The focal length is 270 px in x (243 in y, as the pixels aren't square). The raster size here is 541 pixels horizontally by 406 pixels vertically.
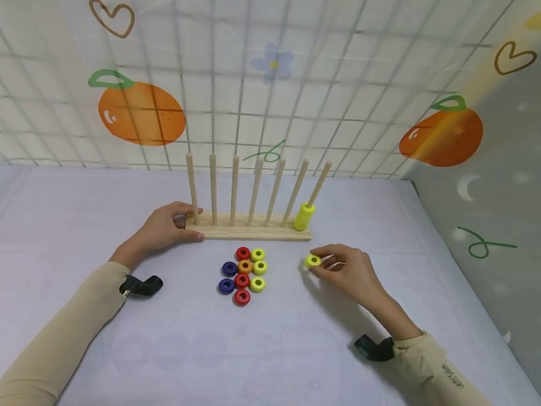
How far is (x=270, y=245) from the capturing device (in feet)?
1.82

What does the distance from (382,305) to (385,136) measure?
400mm

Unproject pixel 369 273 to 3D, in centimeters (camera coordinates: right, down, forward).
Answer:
(15.3, 12.2, 43.2)

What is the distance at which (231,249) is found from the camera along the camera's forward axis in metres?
0.55

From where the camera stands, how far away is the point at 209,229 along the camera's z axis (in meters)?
0.55

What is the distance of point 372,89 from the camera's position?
1.658 ft

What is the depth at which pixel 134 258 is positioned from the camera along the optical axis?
442mm

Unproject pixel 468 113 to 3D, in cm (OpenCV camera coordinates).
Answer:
(38.5, -19.3, 55.6)

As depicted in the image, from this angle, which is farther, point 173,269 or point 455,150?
point 455,150

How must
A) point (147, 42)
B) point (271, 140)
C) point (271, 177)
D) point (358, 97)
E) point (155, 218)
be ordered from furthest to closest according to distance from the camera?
point (271, 177) > point (271, 140) > point (358, 97) > point (155, 218) > point (147, 42)

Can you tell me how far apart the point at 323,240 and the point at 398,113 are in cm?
32.4

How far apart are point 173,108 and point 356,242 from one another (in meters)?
0.49

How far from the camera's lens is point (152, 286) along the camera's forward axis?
433 mm

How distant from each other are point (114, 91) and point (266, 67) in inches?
10.41

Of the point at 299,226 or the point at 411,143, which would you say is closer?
the point at 299,226

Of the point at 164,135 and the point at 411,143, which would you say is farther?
the point at 411,143

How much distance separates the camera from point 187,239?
1.692 feet

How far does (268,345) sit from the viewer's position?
0.43 meters

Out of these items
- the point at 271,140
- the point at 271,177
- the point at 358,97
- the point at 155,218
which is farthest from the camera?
the point at 271,177

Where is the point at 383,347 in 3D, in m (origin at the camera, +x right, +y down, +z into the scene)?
(0.167, 0.240, 0.417)

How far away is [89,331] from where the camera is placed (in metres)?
0.36

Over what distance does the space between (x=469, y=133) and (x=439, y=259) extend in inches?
11.65

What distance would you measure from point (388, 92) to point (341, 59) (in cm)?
12.8
